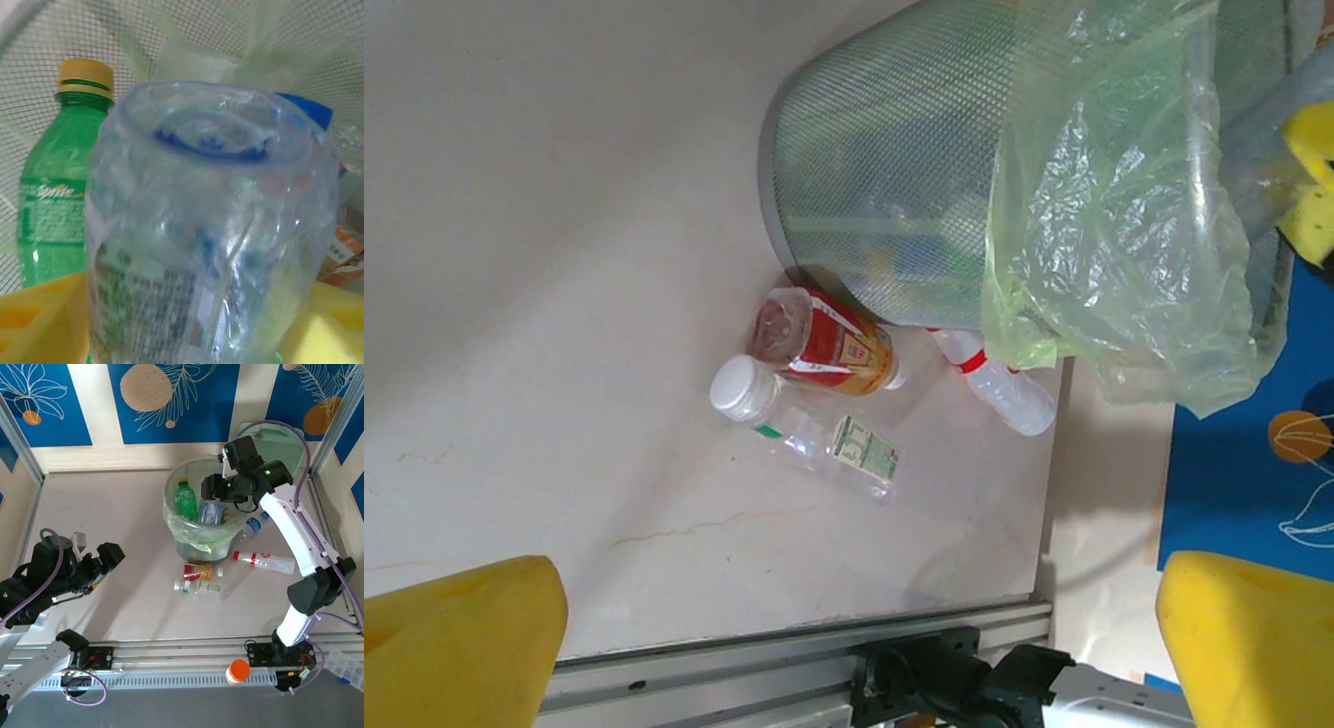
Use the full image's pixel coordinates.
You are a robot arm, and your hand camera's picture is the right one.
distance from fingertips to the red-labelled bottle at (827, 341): 30.2 centimeters
